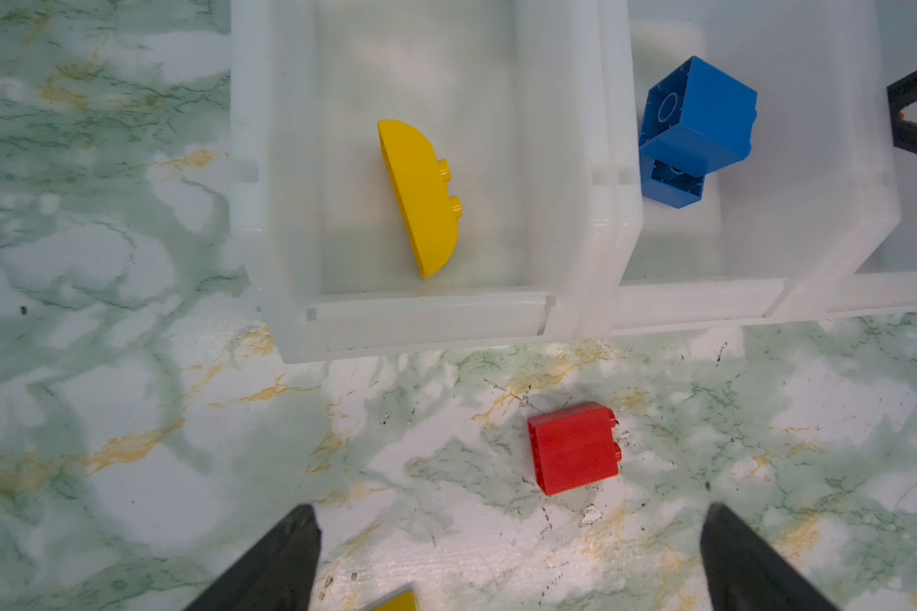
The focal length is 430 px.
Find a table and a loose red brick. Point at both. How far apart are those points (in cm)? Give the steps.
Table: at (69, 456), depth ≈ 17.4 cm
Loose red brick: at (574, 448), depth ≈ 20.7 cm
Difference across the image ≈ 21.2 cm
Depth difference = 20.7 - 17.4 = 3.3 cm
Distance = √(difference across the image² + depth difference²) = √(21.2² + 3.3²) = 21.5 cm
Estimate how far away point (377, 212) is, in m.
0.208
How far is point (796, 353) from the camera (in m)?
0.259
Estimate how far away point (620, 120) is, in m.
0.155
